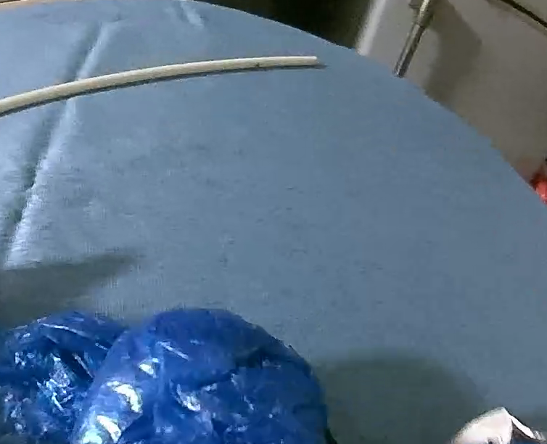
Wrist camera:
Query: Find the distance between point 162,77 and the camera. Report lengths in millimeters.
Result: I'd say 312 millimeters.
Query: checking depth order, point 248,131 or the blue table at 273,202 nearer the camera?
Result: The nearer one is the blue table at 273,202.
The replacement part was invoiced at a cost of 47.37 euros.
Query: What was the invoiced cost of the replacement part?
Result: 47.37 euros
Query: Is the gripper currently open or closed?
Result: The gripper cannot be clearly seen, so its state cannot be determined.
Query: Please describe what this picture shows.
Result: The picture shows a blue, cloth-like surface with a curved edge, on which lie a long, thin, off-white strip, a shiny crumpled blue plastic item and part of a white object.
Query: Tell me the distance from the camera to point 397,360. Report lengths in millimeters.
Result: About 189 millimeters.
Query: Report the depth value at point 440,305. Report lengths in millimeters.
Result: I'd say 221 millimeters.
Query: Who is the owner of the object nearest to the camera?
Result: The photo cannot show that.
